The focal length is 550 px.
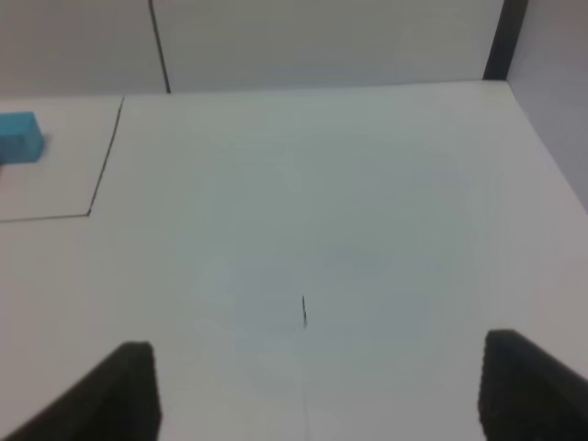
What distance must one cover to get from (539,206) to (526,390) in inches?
18.64

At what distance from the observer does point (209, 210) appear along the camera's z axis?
537mm

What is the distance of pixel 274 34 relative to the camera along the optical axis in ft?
2.14

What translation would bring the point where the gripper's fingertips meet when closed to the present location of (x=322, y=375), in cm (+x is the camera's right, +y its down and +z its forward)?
(1.7, 7.9, 28.1)

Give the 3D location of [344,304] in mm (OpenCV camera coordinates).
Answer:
(42, 65, 447)

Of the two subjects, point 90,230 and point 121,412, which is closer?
point 121,412

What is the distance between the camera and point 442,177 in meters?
0.56

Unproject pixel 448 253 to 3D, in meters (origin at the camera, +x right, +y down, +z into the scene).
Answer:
(0.137, 0.026, 0.486)

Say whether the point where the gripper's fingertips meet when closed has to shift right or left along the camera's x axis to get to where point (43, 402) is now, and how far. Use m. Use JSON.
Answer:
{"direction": "left", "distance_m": 0.179}

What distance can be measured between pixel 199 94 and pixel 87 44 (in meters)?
0.14

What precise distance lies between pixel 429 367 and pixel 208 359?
162 mm

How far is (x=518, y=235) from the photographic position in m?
0.50

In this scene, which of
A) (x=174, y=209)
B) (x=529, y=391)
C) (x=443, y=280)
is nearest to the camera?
(x=529, y=391)

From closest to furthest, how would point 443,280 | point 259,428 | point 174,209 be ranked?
point 259,428, point 443,280, point 174,209

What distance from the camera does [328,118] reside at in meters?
0.66

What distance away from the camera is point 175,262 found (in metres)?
0.49

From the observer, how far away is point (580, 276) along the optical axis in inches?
18.17

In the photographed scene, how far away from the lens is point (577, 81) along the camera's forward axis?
540 millimetres

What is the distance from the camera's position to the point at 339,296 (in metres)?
0.45

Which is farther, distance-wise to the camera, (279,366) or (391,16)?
(391,16)

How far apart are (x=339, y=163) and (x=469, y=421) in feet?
0.98

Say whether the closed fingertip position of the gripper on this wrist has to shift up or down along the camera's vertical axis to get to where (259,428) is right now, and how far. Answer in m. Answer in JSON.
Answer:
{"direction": "down", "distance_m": 0.106}

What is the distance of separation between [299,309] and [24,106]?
1.531ft

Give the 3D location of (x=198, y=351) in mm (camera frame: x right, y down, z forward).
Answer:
(-70, 96, 419)

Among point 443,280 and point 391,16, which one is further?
point 391,16

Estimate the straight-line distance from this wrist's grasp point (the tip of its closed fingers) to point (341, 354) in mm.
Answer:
303

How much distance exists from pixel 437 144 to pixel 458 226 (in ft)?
0.43
